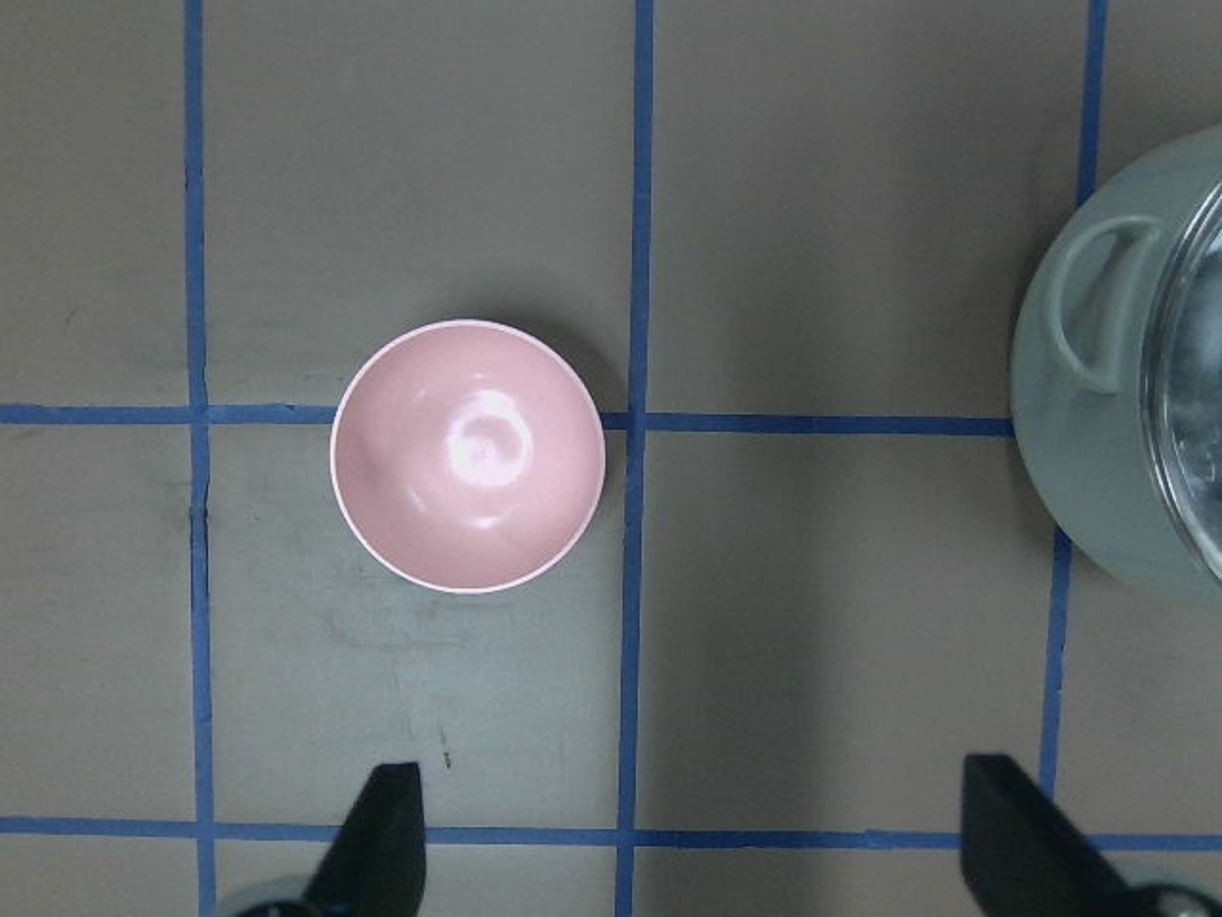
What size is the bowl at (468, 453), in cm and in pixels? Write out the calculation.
Physical size ~ 13.5 cm
Opposite edges: (331, 455), (604, 455)
Size in pixels = 604 - 331 = 273 px
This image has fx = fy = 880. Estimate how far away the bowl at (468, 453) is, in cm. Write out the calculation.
Depth = focal length * physical size / size in pixels = 880 * 13.5 / 273 = 43.5 cm
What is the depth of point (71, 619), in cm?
49.4
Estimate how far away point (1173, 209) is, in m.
0.359
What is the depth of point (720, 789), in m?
0.505
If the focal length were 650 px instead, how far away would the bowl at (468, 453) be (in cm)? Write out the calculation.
Depth = focal length * physical size / size in pixels = 650 * 13.5 / 273 = 32.1 cm
